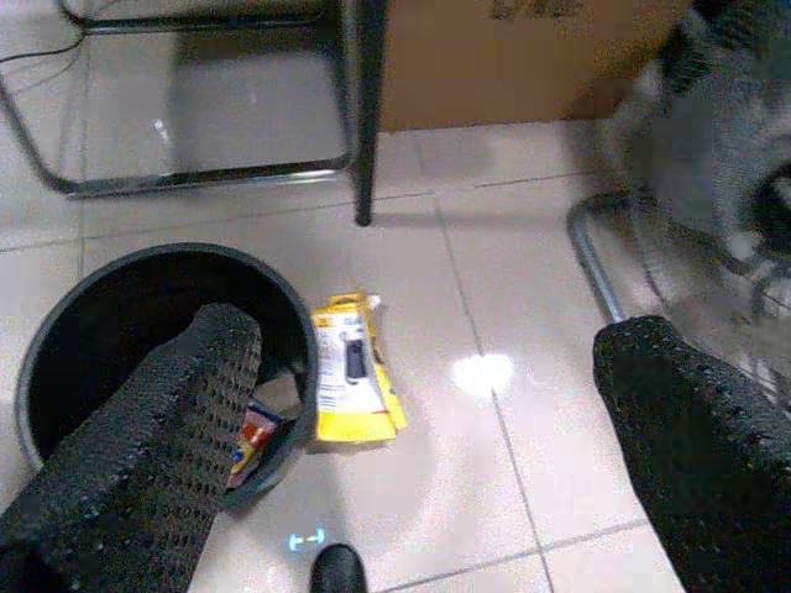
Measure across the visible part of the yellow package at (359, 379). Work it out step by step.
True span ~ 20.6 cm
Opposite edges: (357, 293), (361, 441)
Span in the image = sqrt((361 - 357)**2 + (441 - 293)**2) = 148 px
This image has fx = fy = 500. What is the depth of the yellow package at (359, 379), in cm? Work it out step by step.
Depth = focal length * true span / span in the image = 500 * 20.6 / 148 = 69.6 cm
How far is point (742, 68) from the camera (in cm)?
54.0
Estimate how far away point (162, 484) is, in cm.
6.3
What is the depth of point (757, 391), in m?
0.069
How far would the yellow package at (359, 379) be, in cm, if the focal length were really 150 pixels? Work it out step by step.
Depth = focal length * true span / span in the image = 150 * 20.6 / 148 = 20.9 cm
